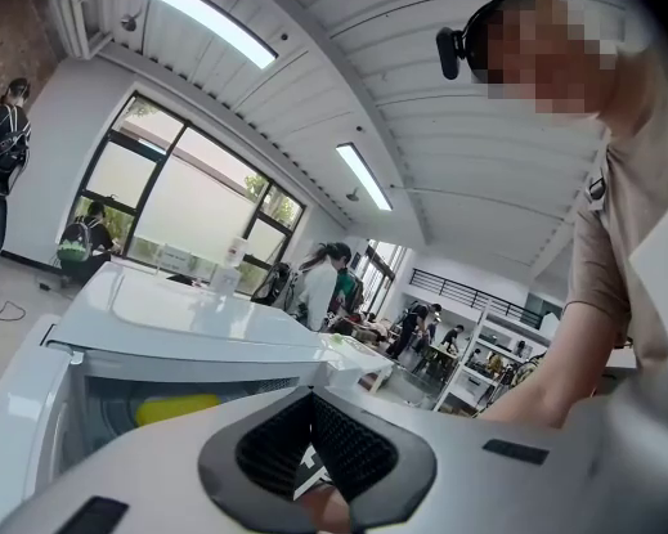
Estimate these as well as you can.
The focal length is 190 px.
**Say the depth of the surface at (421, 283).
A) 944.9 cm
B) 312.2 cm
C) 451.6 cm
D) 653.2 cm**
D)

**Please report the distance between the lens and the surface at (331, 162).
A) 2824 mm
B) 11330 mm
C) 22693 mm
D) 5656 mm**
A)

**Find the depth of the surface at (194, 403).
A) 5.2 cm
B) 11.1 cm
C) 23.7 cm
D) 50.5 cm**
C)

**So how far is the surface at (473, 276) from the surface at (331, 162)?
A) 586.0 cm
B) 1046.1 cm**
A)

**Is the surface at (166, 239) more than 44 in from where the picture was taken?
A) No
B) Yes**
B)

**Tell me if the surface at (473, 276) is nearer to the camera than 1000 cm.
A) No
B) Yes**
B)

